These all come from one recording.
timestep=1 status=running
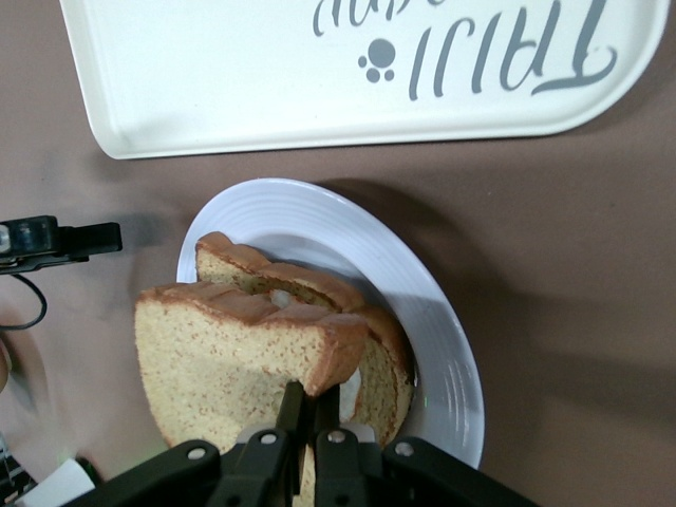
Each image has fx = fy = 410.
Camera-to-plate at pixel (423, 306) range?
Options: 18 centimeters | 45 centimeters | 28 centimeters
18 centimeters
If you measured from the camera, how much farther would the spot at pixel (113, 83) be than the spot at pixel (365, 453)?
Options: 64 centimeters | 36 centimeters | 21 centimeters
21 centimeters
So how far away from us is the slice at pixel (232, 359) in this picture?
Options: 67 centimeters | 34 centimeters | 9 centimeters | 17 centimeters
17 centimeters
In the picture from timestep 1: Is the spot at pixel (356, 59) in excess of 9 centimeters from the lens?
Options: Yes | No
Yes
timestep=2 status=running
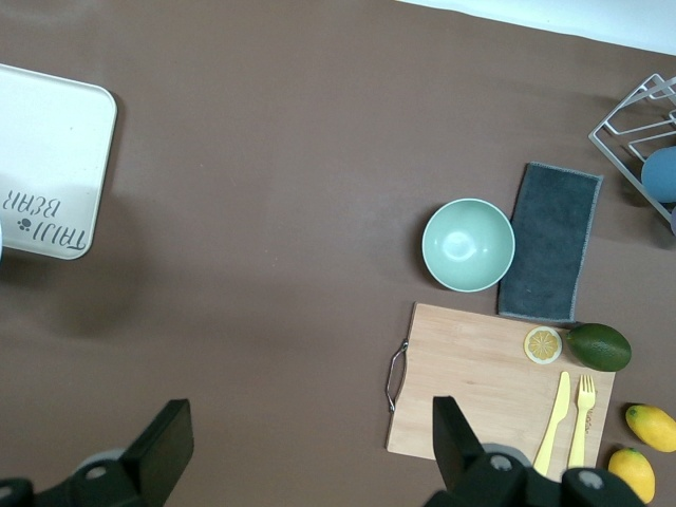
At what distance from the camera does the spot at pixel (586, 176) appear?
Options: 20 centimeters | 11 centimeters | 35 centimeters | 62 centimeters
62 centimeters
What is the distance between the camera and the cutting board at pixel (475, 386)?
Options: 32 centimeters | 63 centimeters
63 centimeters
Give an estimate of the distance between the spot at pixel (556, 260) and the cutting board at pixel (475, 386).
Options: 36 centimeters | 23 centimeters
23 centimeters
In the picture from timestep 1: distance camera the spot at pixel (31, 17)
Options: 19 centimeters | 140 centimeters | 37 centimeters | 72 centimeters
37 centimeters
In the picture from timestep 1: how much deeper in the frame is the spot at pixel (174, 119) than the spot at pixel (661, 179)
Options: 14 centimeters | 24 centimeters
14 centimeters
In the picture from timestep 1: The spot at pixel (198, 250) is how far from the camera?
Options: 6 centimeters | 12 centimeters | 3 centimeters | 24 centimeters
24 centimeters
